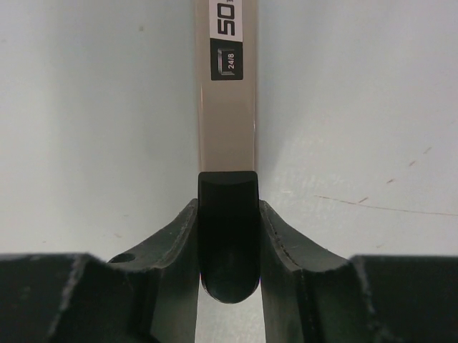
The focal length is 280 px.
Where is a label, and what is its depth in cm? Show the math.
Pixel: (226, 28)
Edges: (209, 40), (241, 39)
Apparent size = sqrt((241 - 209)^2 + (40 - 39)^2) = 32 px
Physical size ≈ 1.4 cm
Depth = focal length * physical size / apparent size = 280 * 1.4 / 32 = 12.2 cm
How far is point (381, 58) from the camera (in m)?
0.146
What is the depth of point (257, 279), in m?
0.131
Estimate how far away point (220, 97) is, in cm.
11.9
